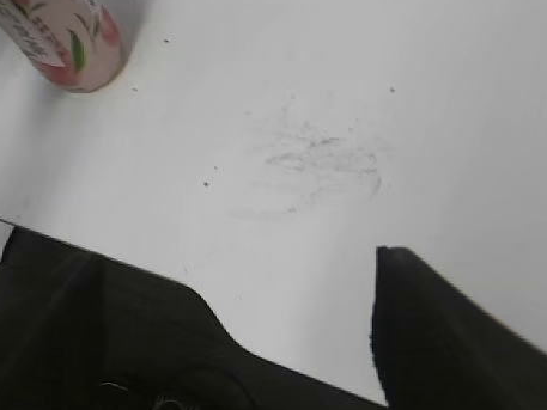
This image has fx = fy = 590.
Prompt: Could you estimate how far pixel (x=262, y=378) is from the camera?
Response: 1144 mm

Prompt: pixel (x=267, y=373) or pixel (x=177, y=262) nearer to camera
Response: pixel (x=177, y=262)

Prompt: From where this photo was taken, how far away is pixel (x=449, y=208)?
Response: 362 mm

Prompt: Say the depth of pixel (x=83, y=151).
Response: 410 mm

